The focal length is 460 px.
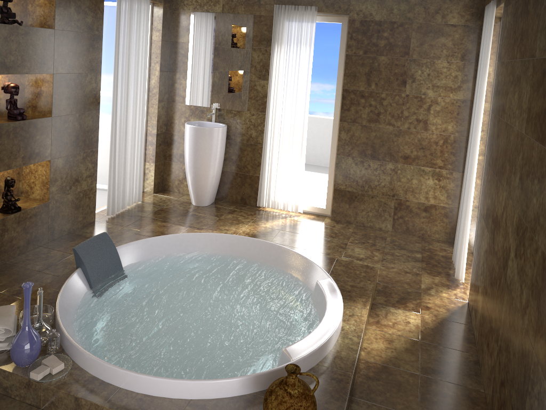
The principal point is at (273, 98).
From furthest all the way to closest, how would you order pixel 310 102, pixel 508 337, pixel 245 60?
pixel 310 102
pixel 245 60
pixel 508 337

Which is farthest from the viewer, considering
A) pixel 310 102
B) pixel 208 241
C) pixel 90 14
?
pixel 310 102

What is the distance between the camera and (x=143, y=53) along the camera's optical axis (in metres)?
4.88

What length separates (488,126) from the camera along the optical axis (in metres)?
4.22

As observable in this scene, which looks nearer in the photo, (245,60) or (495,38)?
(495,38)

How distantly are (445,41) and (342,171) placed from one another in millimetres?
1674

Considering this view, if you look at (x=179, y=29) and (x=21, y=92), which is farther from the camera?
(x=179, y=29)

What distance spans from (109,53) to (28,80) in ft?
5.09

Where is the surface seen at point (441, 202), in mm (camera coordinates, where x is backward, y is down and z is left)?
(-4583, 1030, -1678)

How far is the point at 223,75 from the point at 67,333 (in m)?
3.25

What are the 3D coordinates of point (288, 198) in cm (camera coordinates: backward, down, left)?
(-504, 109, -17)

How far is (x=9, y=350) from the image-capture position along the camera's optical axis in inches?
92.0

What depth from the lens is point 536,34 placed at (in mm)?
2152

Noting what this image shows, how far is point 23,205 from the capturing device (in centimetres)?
371

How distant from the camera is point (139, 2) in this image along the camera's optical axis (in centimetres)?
471

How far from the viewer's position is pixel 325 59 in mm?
20342

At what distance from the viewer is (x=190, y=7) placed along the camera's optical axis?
5.31m

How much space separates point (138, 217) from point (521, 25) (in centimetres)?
377

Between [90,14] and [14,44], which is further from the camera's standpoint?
[90,14]

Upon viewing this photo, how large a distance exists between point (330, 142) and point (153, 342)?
5.27 metres

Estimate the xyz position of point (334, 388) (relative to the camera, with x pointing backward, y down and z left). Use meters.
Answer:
(-2.24, 1.41, -0.30)

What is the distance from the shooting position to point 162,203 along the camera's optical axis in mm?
5079

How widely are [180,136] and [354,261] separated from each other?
2.52m
